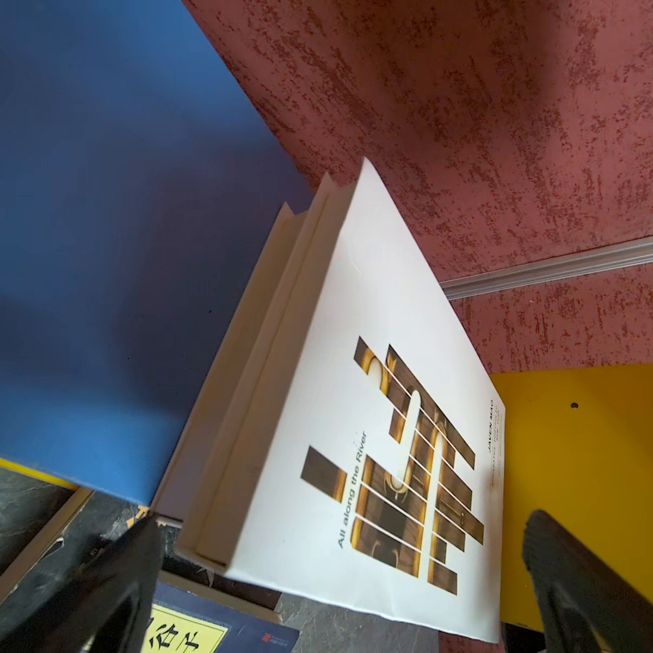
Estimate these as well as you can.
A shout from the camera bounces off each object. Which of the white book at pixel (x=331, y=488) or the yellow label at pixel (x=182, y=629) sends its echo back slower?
the yellow label

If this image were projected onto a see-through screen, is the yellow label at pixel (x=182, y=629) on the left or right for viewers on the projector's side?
left

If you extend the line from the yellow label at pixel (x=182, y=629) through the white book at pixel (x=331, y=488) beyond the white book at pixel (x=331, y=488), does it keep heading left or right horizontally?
right

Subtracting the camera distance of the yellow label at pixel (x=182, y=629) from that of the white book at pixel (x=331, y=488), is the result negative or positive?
negative

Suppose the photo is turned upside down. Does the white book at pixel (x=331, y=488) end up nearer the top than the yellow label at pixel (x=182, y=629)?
no

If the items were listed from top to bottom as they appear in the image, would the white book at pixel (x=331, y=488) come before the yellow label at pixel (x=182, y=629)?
yes

